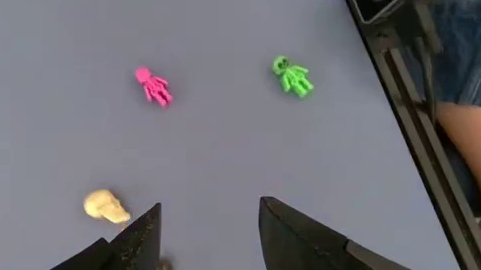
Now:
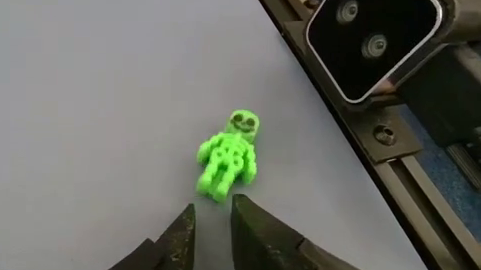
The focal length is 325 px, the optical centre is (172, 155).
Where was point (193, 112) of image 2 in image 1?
[281, 32]
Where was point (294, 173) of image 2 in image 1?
[332, 61]
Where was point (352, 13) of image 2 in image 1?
out of view
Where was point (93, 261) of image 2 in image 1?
[243, 105]
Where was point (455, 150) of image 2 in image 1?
[409, 47]
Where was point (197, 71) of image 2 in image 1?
[282, 6]
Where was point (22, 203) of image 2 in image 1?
[209, 83]
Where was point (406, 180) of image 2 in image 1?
[390, 60]
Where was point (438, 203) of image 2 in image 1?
[403, 71]
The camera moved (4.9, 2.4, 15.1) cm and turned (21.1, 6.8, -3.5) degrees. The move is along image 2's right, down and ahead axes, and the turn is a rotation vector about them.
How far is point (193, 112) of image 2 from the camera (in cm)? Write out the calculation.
Same point in image 1: (281, 32)
Lens distortion: small
Without the rotation = (281, 32) rotated by (-21.1, -6.8, 3.5) degrees = (237, 164)
Shift in y = 164 - 112 = 52 px
Pixels from centre = 164 - 155 = 9 px
Depth = (focal length * move down - pixels from centre * move ahead) / shift = (325 * 2.4 - 9 * 15.1) / 52 = (780 - 135.9) / 52 = 644.1 / 52 = 12.4 cm
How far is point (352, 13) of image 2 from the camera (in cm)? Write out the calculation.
Same point in image 1: out of view, so can't triangulate
Depth by eye ≈ 11.6 cm
